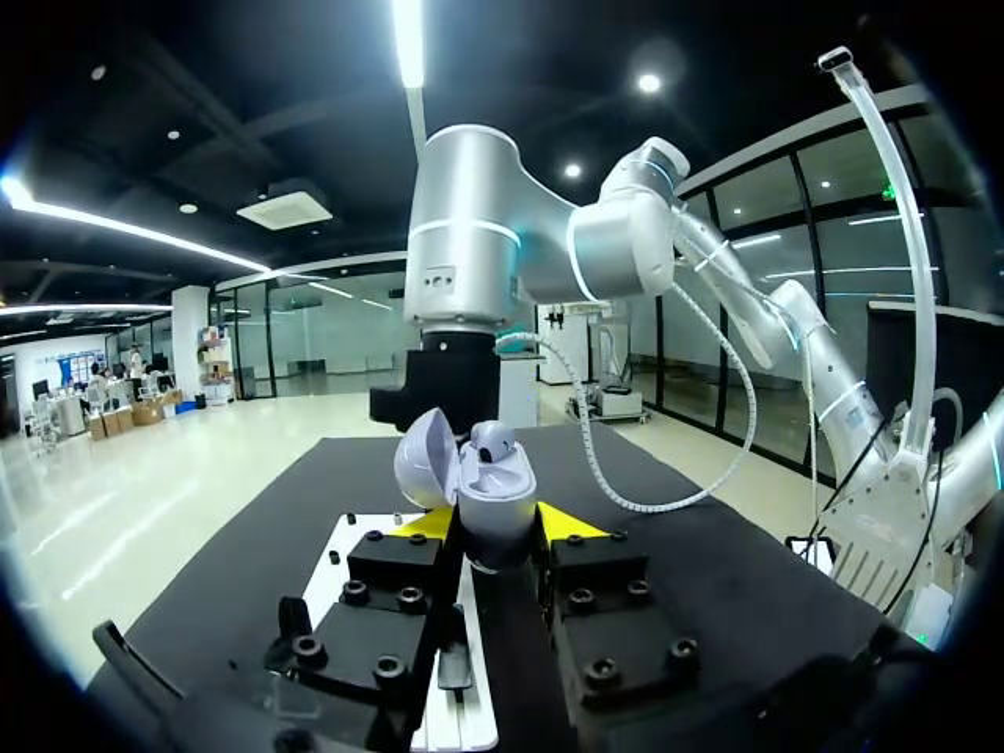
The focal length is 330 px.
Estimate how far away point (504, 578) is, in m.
0.271
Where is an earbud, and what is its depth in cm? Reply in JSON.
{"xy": [493, 438], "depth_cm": 11.2}
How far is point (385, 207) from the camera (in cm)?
348.2
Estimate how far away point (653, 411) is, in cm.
335.6
